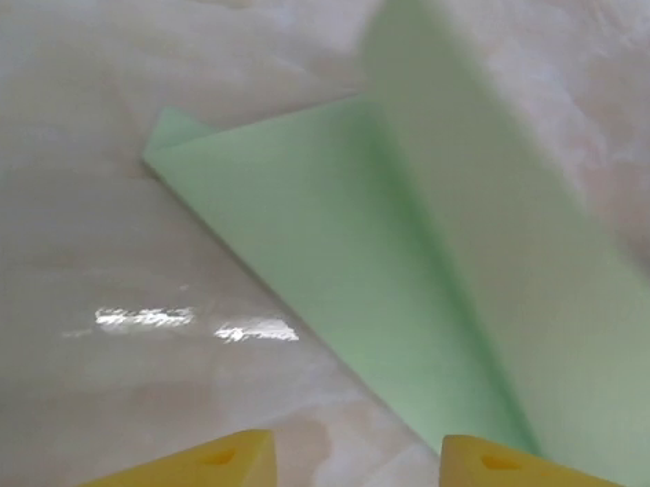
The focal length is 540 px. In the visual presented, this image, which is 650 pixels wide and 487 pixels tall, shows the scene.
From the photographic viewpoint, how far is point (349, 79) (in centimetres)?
15.0

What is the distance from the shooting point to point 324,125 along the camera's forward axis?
0.476 feet

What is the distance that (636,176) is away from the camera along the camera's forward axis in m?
0.212

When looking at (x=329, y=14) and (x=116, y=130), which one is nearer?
(x=116, y=130)

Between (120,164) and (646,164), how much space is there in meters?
0.201

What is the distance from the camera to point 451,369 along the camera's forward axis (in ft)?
0.507

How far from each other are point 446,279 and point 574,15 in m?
0.120

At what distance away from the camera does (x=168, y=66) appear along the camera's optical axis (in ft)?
0.418

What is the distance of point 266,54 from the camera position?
0.139 m

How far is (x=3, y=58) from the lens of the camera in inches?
4.42

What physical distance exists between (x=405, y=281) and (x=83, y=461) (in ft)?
0.292

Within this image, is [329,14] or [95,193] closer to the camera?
[95,193]

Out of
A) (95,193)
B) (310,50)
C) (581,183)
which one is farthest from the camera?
(581,183)

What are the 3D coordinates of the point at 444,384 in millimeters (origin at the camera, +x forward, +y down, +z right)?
(155, 41, 35)

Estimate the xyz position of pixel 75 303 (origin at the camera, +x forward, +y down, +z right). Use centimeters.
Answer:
(11.5, 1.3, -5.2)

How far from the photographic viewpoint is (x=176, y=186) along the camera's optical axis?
127mm

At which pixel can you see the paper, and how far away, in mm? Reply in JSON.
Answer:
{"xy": [378, 270], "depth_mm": 148}

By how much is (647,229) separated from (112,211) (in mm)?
201
